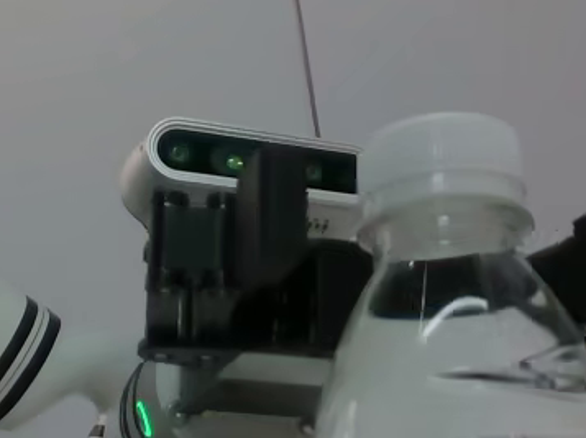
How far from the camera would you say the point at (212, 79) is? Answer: 29.9 inches
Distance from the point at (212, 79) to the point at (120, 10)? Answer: 3.3 inches
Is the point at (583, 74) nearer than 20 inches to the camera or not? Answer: No
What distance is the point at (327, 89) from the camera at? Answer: 30.4 inches
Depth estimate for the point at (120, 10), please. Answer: 29.4 inches
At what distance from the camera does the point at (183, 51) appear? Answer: 29.7 inches
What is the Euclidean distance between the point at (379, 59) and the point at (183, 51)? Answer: 5.9 inches
